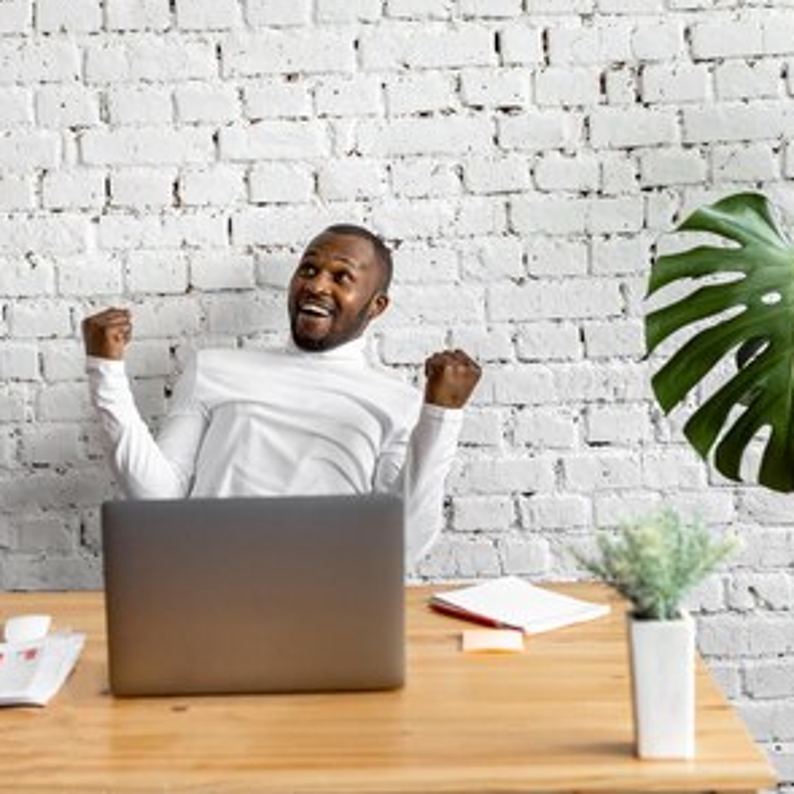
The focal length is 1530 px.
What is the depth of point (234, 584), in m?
1.945
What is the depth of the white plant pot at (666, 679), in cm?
173.8
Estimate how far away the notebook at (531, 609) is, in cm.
235.7
